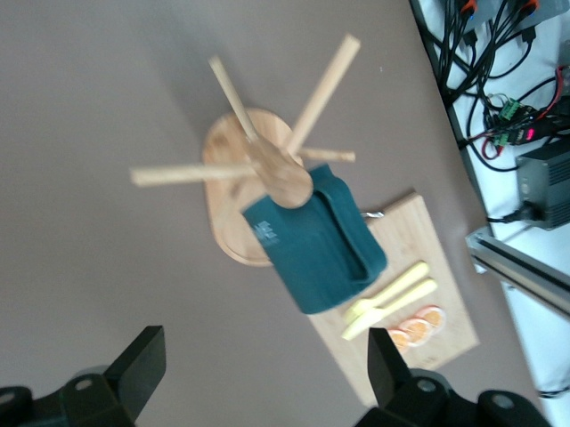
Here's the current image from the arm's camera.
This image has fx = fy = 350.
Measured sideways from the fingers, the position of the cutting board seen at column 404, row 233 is 18.8 cm right.
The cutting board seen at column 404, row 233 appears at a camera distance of 52.6 cm.
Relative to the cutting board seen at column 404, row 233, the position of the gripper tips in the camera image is lower.
